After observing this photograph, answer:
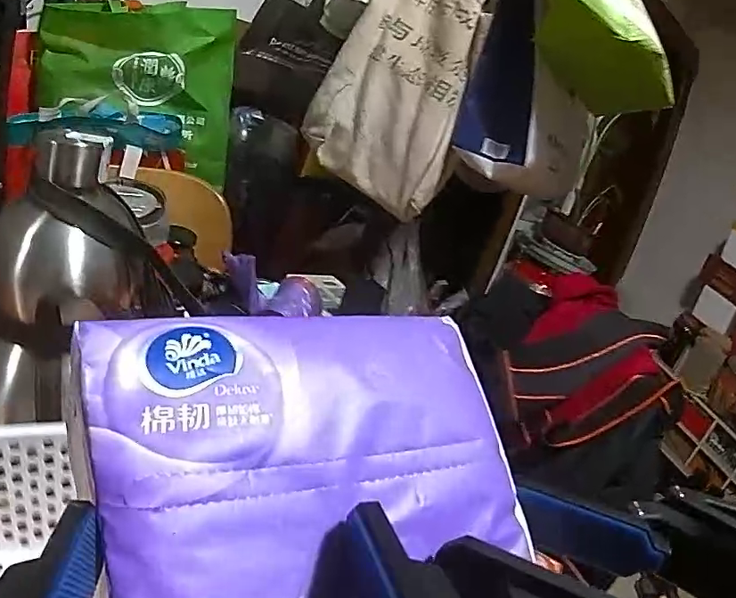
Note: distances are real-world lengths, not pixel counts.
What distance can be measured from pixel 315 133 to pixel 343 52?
0.134 metres

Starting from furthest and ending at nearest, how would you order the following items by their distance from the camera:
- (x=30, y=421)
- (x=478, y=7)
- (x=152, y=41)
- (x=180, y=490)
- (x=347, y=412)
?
(x=152, y=41)
(x=478, y=7)
(x=30, y=421)
(x=347, y=412)
(x=180, y=490)

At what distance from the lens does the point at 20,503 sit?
0.974 ft

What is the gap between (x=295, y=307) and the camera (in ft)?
2.076

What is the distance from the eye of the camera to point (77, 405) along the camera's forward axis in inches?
4.42

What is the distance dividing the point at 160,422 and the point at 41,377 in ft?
0.914

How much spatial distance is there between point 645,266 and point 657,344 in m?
2.488

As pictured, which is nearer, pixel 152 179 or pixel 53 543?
pixel 53 543

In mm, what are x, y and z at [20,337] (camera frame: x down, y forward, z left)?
(22, 322, 237)

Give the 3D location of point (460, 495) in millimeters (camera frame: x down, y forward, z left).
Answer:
(53, 143, -27)

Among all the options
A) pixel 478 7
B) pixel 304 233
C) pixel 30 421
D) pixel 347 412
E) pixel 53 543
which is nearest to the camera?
pixel 53 543

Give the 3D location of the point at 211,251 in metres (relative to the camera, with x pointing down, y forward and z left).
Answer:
(-0.091, 0.987, 0.287)

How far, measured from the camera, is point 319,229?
1.089 m

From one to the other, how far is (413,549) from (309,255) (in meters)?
0.966

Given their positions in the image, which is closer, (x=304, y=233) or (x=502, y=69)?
(x=502, y=69)

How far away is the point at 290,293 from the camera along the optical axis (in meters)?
0.645

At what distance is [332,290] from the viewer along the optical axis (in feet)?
2.723

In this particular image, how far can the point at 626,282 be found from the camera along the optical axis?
3.119 meters

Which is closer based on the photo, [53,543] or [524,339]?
[53,543]

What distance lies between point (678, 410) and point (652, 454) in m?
0.080

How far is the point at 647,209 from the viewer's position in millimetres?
2977

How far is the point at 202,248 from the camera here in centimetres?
98.4

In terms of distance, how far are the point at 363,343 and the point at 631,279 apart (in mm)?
3375
